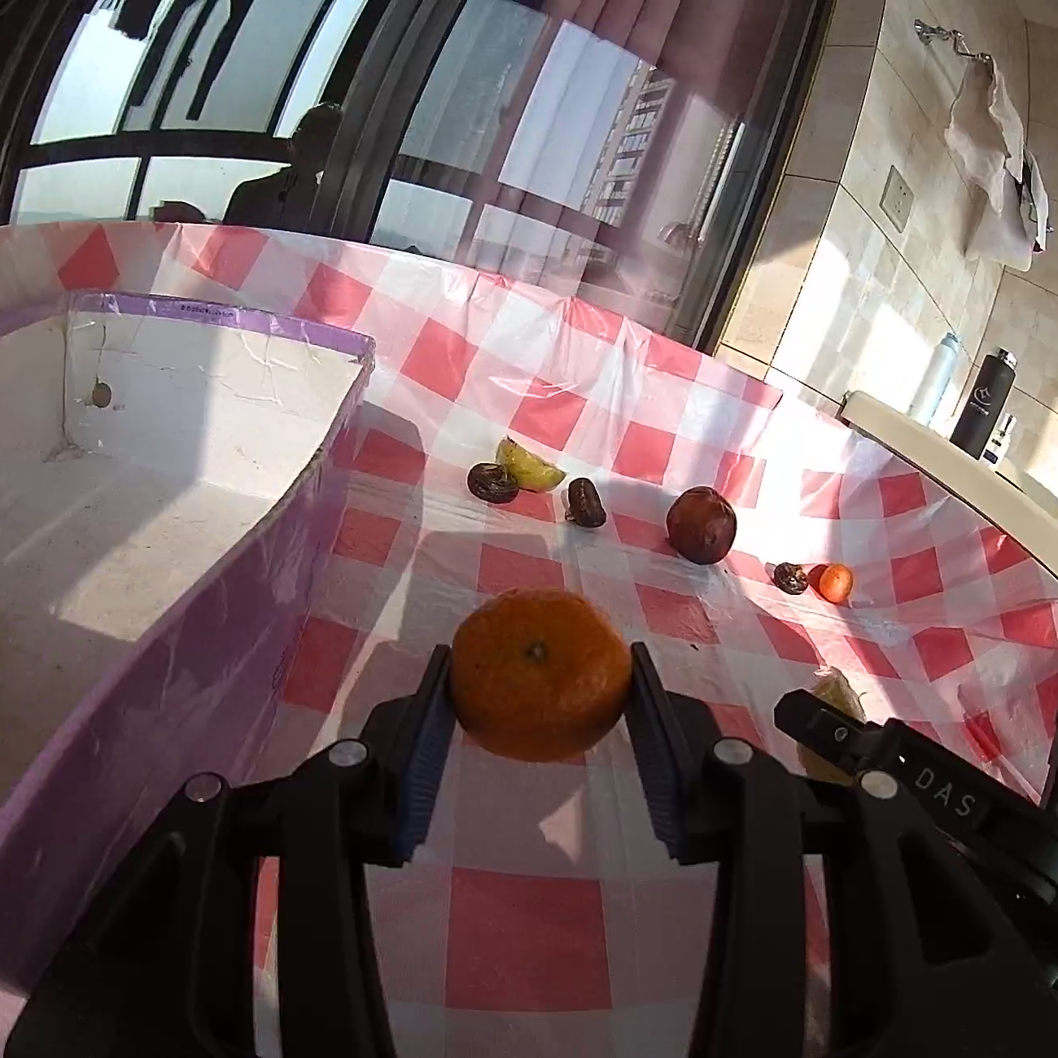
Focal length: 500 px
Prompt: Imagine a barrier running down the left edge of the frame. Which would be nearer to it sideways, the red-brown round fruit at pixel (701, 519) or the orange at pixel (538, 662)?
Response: the orange

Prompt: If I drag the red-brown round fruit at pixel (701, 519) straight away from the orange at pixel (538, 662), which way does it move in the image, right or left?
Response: right

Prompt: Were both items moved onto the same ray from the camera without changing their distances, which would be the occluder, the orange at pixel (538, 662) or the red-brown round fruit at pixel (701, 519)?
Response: the orange

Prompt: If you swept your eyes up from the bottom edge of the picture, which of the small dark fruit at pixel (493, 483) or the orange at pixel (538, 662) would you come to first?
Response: the orange

